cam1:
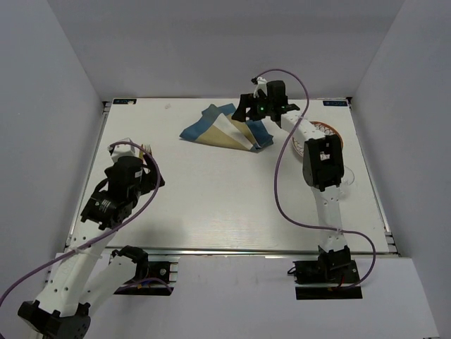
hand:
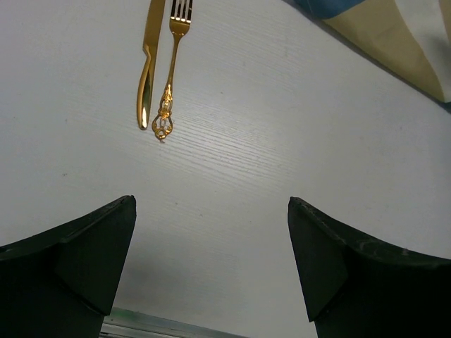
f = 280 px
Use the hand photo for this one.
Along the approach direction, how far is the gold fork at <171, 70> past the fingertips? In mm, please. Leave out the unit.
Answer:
243
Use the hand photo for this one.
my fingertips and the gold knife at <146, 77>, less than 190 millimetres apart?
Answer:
no
